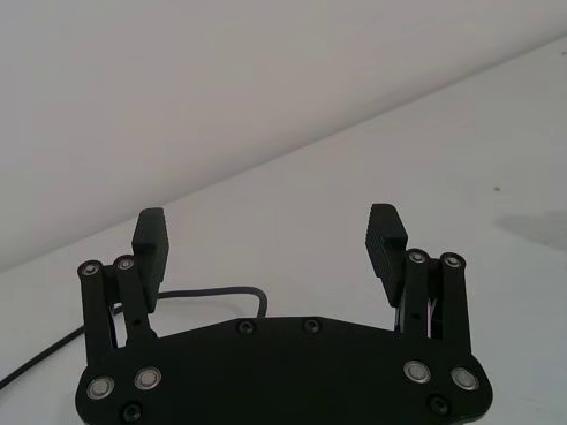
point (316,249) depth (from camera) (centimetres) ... 39.9
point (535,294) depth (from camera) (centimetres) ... 31.4
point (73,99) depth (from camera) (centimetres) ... 37.2
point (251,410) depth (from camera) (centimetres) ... 10.1
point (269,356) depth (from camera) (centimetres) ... 11.2
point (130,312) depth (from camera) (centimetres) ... 13.8
